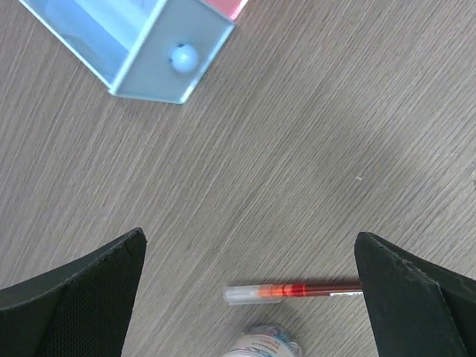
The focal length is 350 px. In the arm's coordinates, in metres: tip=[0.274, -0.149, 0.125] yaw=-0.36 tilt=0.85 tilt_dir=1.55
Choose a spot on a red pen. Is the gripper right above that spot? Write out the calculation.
Red pen: at (259, 294)
Spot straight below the gripper: (308, 207)
Error right in the picture ~ -0.035 m
Error up in the picture ~ -0.068 m
Picture right, in the arm's axes = (cos(yaw), sin(yaw)) = (cos(-0.36), sin(-0.36)) = (0.936, -0.352)
Picture up, in the arm's axes = (-sin(yaw), cos(yaw)) = (0.352, 0.936)
Move = error right * picture right + error up * picture up = -0.035 * (0.936, -0.352) + (-0.068) * (0.352, 0.936) = (-0.057, -0.051) m
Goal = tip + move = (0.274, -0.149) + (-0.057, -0.051) = (0.217, -0.200) m
Distance to move = sqrt((-0.057)**2 + (-0.051)**2) = 0.076 m
Lined up (within 0.02 m)? 0.076 >= 0.02, so no
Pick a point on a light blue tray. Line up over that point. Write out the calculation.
Light blue tray: at (125, 27)
Spot straight below the gripper: (308, 207)
Error right in the picture ~ -0.152 m
Error up in the picture ~ 0.142 m
Picture right, in the arm's axes = (cos(yaw), sin(yaw)) = (cos(-0.36), sin(-0.36)) = (0.936, -0.352)
Picture up, in the arm's axes = (-sin(yaw), cos(yaw)) = (0.352, 0.936)
Move = error right * picture right + error up * picture up = -0.152 * (0.936, -0.352) + 0.142 * (0.352, 0.936) = (-0.092, 0.186) m
Goal = tip + move = (0.274, -0.149) + (-0.092, 0.186) = (0.182, 0.037) m
Distance to move = sqrt((-0.092)**2 + 0.186**2) = 0.208 m
Already lined up (within 0.02 m)? 0.208 >= 0.02, so no
